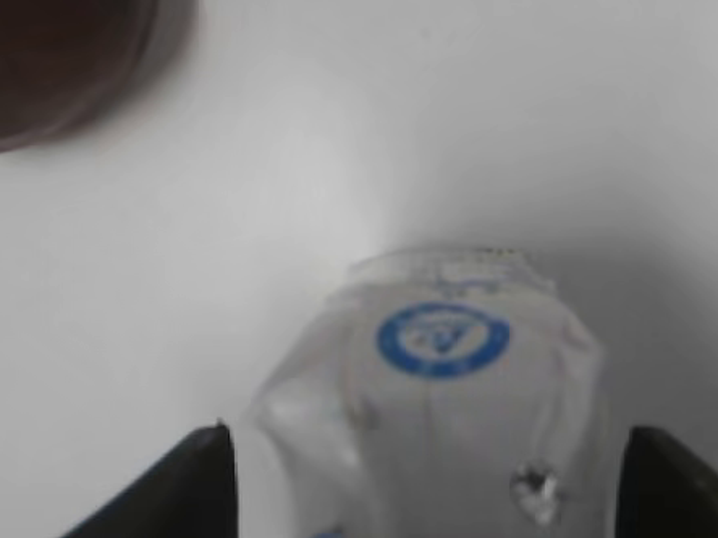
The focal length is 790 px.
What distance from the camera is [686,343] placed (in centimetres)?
16.3

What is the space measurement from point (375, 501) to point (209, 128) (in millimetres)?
121

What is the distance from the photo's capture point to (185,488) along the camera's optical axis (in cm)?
9.9

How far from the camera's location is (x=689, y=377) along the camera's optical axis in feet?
0.537

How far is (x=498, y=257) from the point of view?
159 mm

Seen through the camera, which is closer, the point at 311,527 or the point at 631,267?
the point at 311,527

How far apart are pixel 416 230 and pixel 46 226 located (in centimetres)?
8.3

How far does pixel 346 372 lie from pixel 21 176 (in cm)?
13.4

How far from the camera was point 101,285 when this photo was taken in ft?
0.601

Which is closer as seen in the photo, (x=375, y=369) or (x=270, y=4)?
(x=375, y=369)

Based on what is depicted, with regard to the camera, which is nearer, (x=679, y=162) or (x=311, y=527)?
(x=311, y=527)

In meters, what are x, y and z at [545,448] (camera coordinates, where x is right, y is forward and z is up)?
(0.017, 0.071, -0.016)

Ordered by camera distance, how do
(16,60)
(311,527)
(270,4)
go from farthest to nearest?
1. (270,4)
2. (16,60)
3. (311,527)

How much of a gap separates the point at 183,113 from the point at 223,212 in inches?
0.91

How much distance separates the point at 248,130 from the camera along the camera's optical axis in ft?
0.574

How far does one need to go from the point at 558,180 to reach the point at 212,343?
84mm

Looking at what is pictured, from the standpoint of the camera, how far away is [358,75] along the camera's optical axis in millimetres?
170

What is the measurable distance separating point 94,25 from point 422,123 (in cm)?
6.6

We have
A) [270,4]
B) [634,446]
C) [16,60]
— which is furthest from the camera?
[270,4]

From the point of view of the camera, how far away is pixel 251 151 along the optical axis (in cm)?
17.5

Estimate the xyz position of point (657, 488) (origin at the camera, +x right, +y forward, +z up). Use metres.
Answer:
(0.038, 0.098, -0.028)

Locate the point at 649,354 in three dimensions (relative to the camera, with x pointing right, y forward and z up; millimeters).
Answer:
(61, 165, -18)

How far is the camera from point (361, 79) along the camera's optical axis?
6.69 inches
